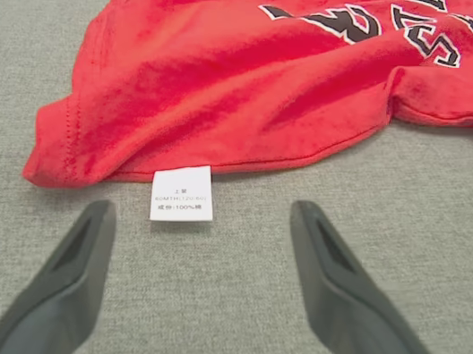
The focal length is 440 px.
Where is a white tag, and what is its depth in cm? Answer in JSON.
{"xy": [179, 196], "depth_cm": 18.7}
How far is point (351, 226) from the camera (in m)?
0.19
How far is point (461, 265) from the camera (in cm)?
18.2
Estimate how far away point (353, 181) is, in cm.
21.1
